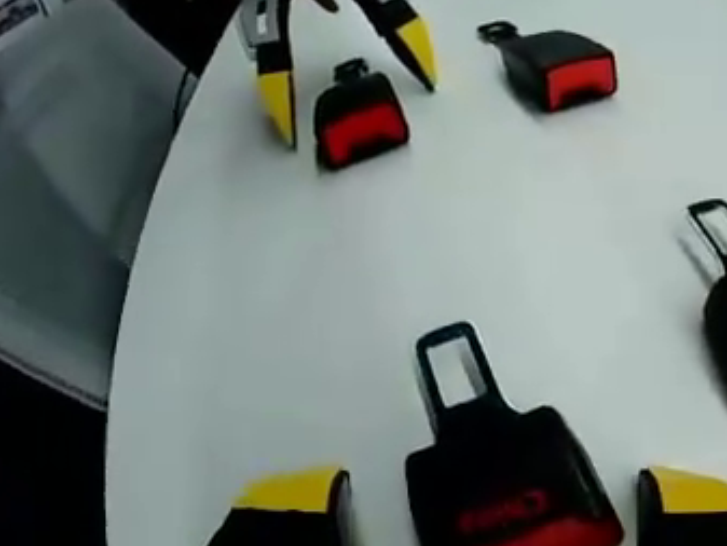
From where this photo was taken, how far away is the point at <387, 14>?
26.6 centimetres
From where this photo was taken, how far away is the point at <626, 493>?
10.5 centimetres
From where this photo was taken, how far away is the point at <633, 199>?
17.4 centimetres
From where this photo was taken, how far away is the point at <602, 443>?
11.8 centimetres
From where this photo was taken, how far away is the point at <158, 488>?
16.4 centimetres
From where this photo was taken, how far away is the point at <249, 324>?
20.5 centimetres
